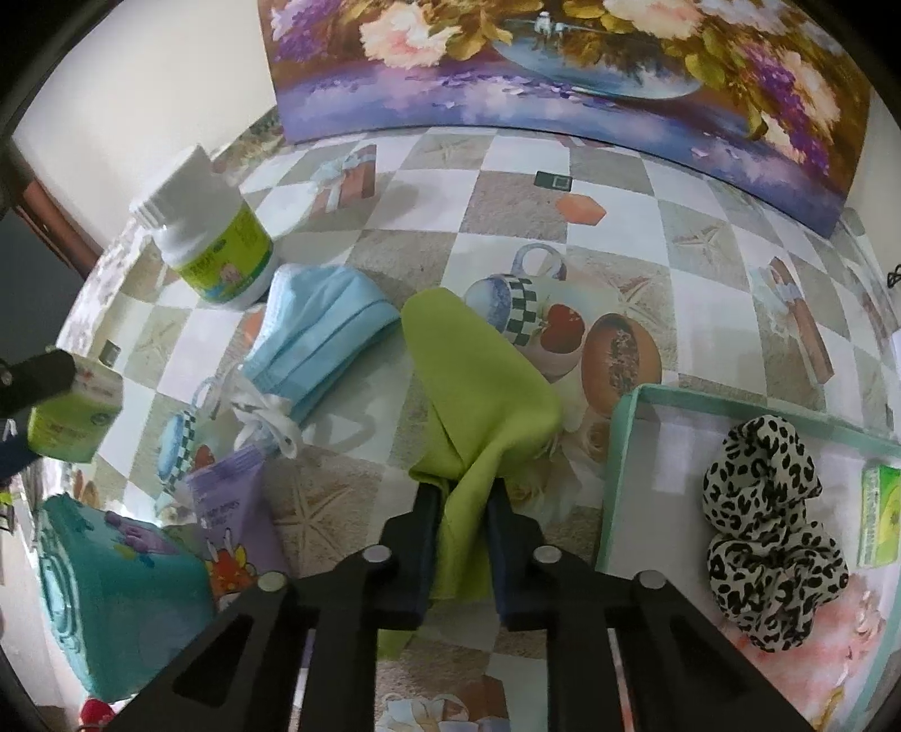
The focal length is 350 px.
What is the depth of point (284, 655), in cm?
5.0
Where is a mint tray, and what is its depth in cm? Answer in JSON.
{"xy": [619, 445], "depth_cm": 10.8}
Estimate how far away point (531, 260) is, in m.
0.172
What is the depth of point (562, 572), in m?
0.071
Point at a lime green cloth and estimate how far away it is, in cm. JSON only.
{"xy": [478, 383], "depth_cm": 12.4}
